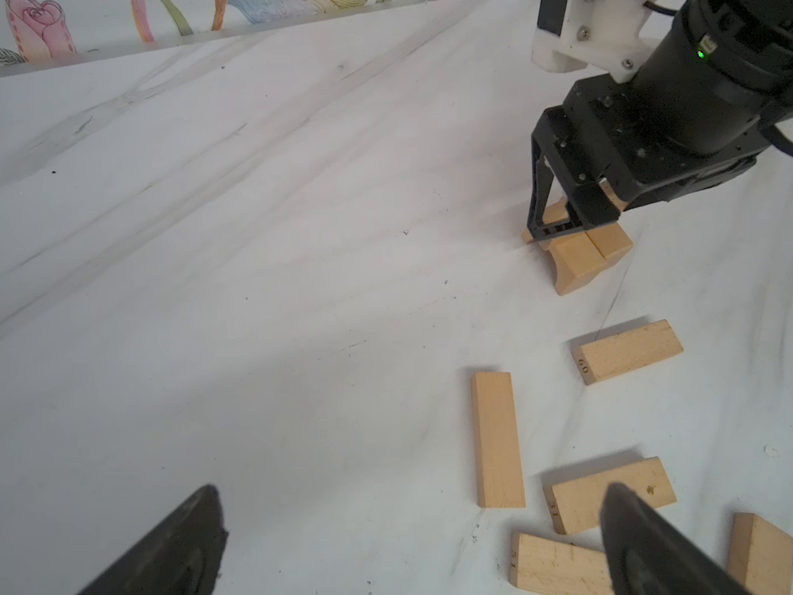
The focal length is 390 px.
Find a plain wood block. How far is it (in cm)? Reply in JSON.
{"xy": [562, 571], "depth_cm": 21.3}
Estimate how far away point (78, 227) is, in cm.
29.5
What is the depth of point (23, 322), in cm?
26.0
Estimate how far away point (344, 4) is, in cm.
47.9
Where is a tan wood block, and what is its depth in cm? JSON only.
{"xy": [650, 344], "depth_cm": 27.9}
